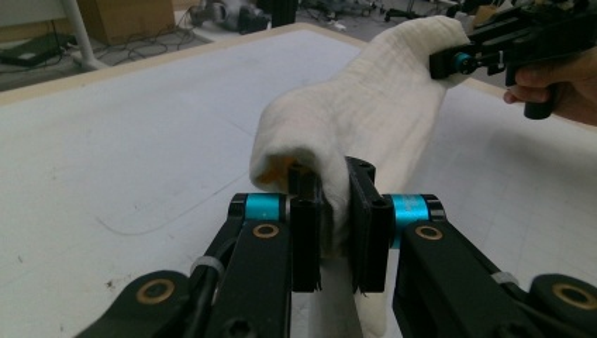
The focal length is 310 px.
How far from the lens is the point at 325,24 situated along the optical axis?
116.65 inches

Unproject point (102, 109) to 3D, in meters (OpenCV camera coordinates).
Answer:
(-0.199, -0.061, 0.308)

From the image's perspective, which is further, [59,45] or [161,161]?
[59,45]

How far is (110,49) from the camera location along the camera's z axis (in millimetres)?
1969

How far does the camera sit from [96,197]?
8.70 inches

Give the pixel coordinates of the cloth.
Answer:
[366, 111]

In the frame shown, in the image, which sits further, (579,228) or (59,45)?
(59,45)

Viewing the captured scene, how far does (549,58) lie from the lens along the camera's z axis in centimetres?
25.1

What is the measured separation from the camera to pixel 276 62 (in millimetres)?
446

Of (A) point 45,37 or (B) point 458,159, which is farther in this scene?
(A) point 45,37

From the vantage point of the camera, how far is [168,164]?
0.256m

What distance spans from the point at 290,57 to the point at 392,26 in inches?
125.78

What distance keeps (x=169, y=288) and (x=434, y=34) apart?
0.952 ft

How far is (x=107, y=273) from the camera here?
0.586 feet

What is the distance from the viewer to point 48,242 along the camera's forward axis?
0.622ft

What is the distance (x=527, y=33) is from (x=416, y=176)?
148mm

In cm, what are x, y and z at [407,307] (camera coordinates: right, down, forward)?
(2.6, 3.3, 7.1)

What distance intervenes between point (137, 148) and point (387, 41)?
23.6 centimetres
